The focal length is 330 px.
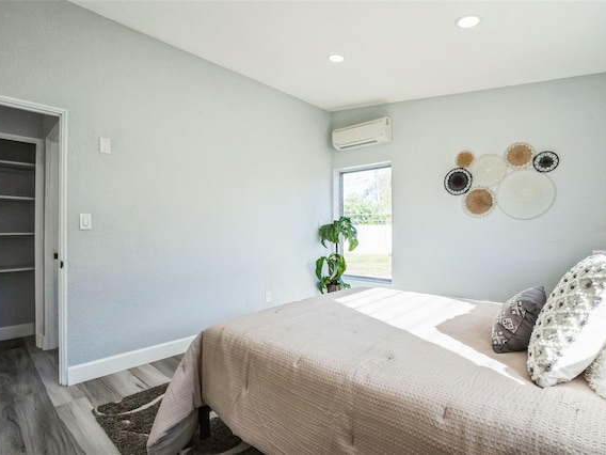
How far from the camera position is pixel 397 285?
13.5 ft

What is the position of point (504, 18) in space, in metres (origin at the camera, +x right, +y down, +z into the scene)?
(1.42, -1.48, 2.37)

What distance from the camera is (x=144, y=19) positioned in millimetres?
2459

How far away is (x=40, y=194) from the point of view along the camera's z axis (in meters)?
3.09

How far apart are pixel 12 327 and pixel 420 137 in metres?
4.96

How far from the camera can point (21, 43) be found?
6.81ft

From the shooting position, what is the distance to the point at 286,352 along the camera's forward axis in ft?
4.49

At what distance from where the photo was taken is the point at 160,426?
1.47 m

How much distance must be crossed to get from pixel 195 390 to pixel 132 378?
3.68ft

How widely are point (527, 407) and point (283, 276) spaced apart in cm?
315

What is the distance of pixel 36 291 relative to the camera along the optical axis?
311 cm

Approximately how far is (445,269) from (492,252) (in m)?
0.51

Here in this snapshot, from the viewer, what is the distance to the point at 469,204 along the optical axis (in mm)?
3636

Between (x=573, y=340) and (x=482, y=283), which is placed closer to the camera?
(x=573, y=340)

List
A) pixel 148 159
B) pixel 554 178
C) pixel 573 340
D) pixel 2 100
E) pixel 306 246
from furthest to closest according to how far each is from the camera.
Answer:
pixel 306 246
pixel 554 178
pixel 148 159
pixel 2 100
pixel 573 340

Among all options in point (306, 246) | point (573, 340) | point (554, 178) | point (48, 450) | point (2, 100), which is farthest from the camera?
point (306, 246)

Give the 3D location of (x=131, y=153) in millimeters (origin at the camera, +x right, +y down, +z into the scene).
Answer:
(-1392, -601, 2611)

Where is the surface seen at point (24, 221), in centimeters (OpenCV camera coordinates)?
(-306, -6, 349)

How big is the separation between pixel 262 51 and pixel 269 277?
91.1 inches

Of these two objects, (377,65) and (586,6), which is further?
(377,65)

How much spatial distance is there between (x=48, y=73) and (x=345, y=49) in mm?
2257

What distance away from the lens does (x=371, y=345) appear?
4.62ft

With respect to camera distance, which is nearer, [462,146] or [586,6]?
[586,6]
